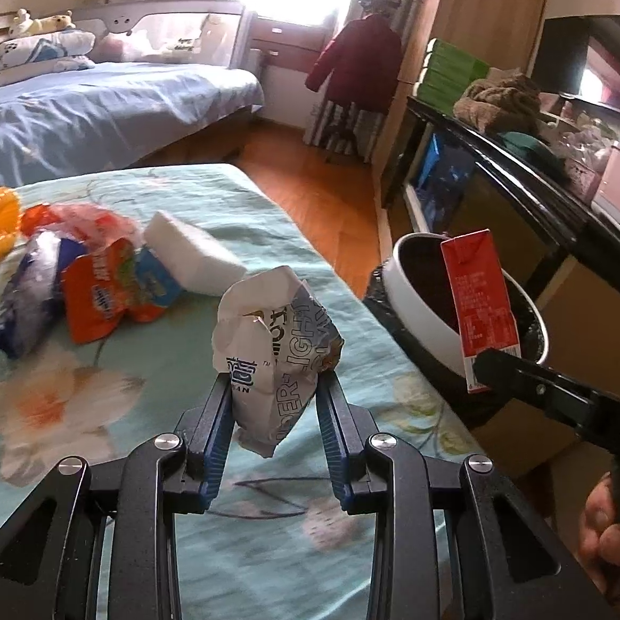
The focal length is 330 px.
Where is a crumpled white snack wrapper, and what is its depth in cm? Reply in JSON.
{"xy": [276, 342], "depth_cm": 10.3}
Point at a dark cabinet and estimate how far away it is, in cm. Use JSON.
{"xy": [529, 172], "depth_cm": 35.6}
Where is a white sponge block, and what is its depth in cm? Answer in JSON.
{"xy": [193, 252], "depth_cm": 20.8}
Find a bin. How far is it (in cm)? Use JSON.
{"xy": [417, 310], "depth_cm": 25.0}
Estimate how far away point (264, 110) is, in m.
2.393
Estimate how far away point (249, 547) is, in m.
0.125
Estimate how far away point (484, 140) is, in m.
0.513
